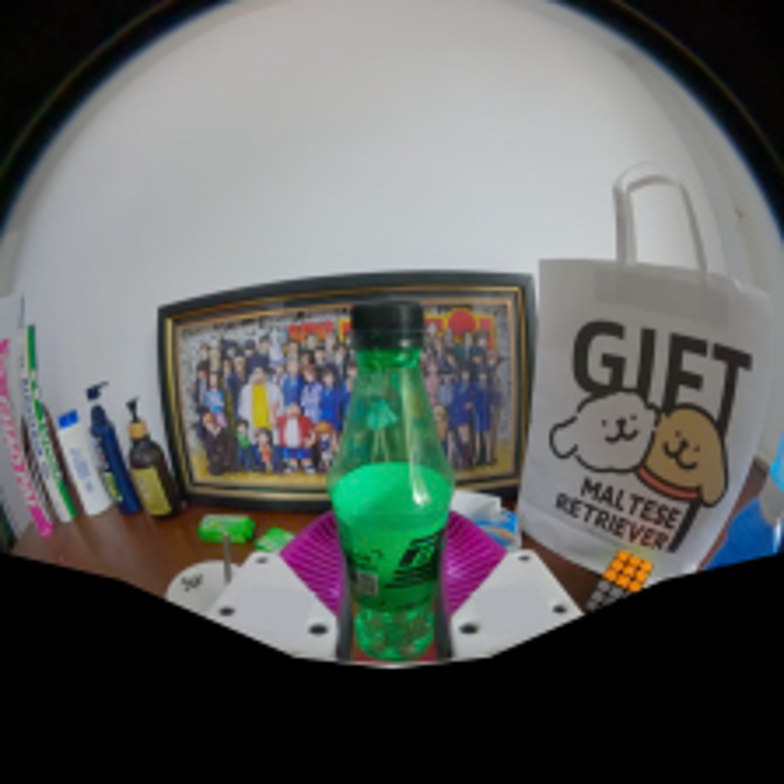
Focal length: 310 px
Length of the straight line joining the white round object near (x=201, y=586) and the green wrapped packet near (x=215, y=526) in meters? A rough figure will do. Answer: 0.18 m
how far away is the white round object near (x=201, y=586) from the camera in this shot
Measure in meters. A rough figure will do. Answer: 0.20 m
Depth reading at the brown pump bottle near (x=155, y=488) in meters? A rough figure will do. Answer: 0.36 m
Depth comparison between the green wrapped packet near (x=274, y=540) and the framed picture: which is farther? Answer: The framed picture
